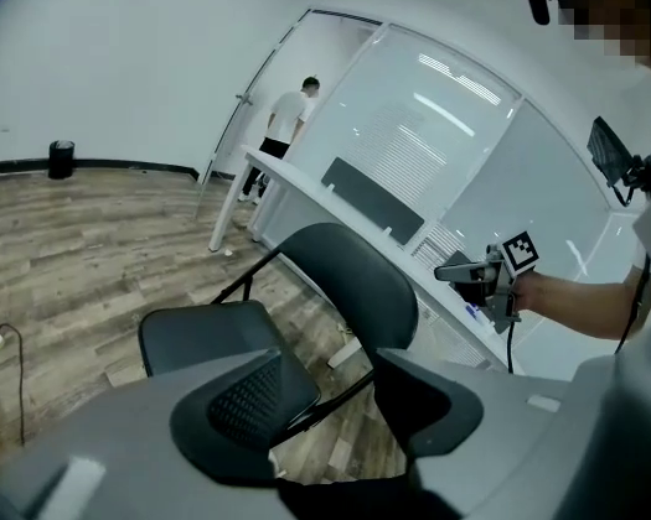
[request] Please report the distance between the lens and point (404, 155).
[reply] 46 inches
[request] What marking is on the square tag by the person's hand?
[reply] A blocky black-and-white pattern
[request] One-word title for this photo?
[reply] Office
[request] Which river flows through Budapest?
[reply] The Danube flows through Budapest.
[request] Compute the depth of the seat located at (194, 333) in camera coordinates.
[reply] 15 inches
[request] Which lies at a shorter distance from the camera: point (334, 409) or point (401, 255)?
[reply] Point (334, 409)
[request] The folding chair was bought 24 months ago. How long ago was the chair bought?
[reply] The chair was bought 24 months ago.
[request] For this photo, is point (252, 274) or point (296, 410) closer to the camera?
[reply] Point (296, 410)
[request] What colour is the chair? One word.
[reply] Black
